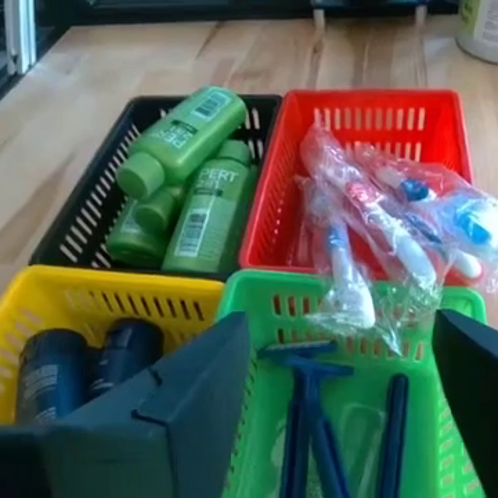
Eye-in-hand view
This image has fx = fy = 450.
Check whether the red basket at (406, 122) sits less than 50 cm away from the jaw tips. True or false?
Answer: true
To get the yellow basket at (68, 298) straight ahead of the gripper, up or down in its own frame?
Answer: The gripper should go down.
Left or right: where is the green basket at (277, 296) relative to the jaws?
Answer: I'm going with left.
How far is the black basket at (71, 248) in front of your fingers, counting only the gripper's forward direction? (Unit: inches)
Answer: About 5.3 in, forward only.
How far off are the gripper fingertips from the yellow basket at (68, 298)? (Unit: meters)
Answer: Estimated at 0.174 m.
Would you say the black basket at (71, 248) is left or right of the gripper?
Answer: Looks like left.
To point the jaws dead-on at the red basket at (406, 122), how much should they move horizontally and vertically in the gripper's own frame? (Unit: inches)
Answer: Aligning the claw with the red basket at (406, 122) in the tool frame takes 2.2 in to the right and 1.2 in up.
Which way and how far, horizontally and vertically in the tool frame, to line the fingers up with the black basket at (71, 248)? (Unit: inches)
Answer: To line the gripper up with the black basket at (71, 248) in its own frame, it should move 5.6 in to the left and 1.2 in down.
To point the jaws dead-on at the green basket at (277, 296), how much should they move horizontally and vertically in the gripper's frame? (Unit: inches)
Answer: Go 1.0 in to the left and 1.5 in down.
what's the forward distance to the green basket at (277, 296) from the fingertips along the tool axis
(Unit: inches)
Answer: 3.6 in ahead.
